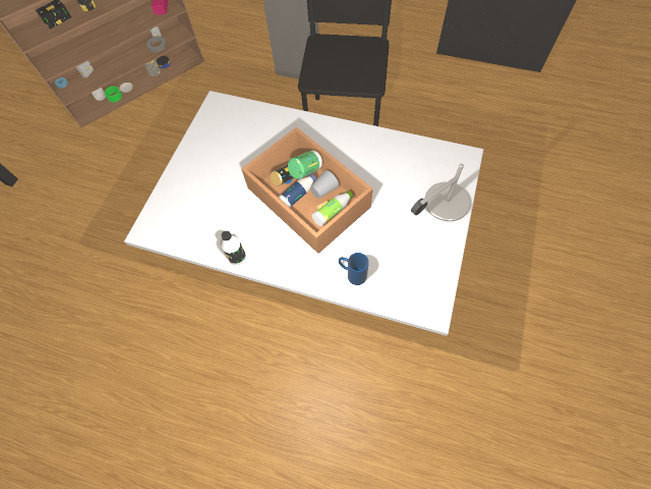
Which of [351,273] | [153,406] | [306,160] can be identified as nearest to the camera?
[351,273]

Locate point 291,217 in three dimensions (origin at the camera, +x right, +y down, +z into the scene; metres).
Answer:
(-0.113, -0.089, 1.458)

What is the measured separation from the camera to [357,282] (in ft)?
4.68

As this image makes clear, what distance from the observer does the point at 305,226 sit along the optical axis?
1.42 m

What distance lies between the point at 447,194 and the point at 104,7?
6.971 ft

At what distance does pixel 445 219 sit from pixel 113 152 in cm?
208.5

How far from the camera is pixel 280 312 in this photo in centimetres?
217.0

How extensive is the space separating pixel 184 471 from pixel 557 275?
6.442 feet

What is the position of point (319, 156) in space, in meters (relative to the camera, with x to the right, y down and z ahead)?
(-0.020, -0.308, 1.545)

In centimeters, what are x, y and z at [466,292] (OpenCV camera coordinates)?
(69.6, 23.9, 217.9)

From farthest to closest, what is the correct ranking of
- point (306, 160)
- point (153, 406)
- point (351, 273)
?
point (153, 406)
point (306, 160)
point (351, 273)

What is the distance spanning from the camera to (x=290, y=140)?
160.5cm

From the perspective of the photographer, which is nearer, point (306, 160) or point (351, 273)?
point (351, 273)

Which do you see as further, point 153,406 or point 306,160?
point 153,406

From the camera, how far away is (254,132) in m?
1.75

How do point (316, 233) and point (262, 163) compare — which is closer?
point (316, 233)

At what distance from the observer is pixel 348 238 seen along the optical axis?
152.6 cm

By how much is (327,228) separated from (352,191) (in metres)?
0.23

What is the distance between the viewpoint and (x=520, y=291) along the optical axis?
217.1cm

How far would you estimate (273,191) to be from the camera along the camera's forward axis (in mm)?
1622

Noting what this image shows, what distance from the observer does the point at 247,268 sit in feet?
4.89

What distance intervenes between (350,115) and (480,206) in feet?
3.15

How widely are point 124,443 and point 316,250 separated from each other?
1.28 metres
